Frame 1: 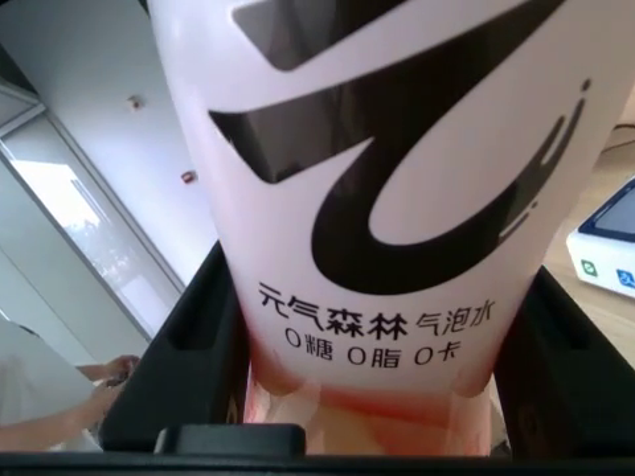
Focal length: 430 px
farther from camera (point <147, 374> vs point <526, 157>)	Point <147, 374>.
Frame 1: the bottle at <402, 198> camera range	2 in.
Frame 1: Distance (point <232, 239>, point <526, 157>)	2 in.
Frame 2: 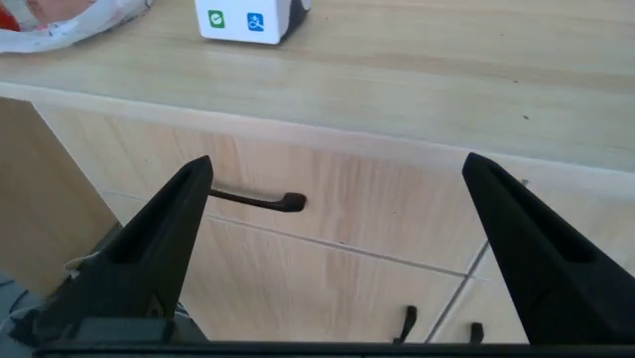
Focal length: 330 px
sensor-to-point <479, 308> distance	13 in.
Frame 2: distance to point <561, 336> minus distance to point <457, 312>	-11 in.
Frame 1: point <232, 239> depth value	3 in.
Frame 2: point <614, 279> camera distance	3 in.
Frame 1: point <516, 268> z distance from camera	3 in.
